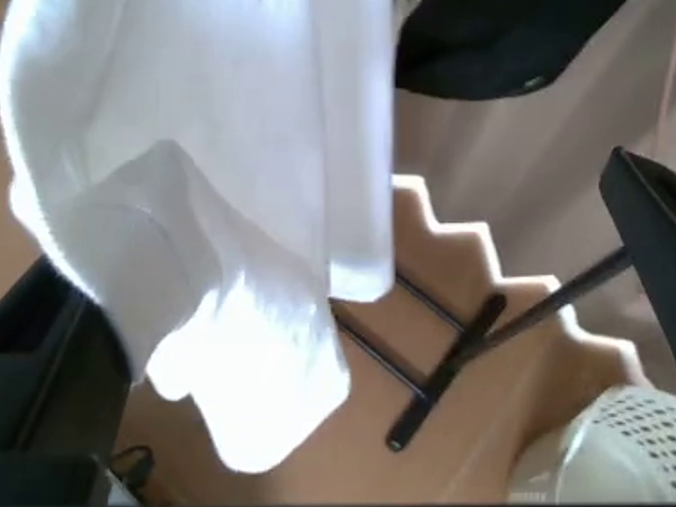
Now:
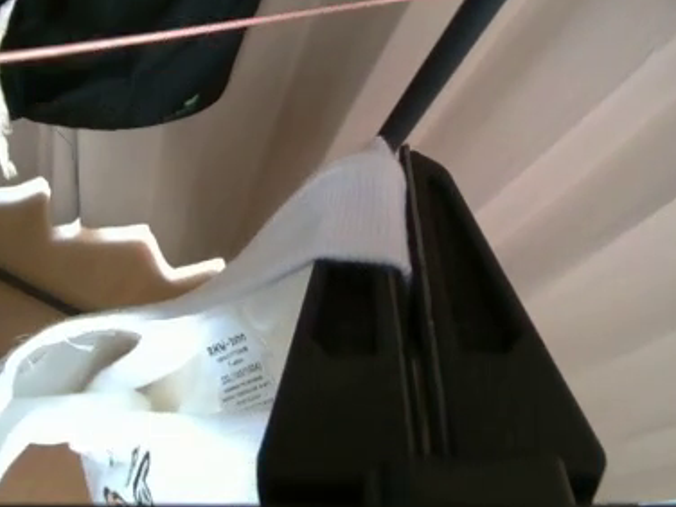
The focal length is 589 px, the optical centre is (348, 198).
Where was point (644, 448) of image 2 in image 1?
out of view
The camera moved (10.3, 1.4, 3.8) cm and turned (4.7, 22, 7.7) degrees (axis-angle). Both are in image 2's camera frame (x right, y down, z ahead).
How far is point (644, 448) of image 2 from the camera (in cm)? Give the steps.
In image 1: out of view, so can't triangulate
Depth by eye ≈ 122.9 cm
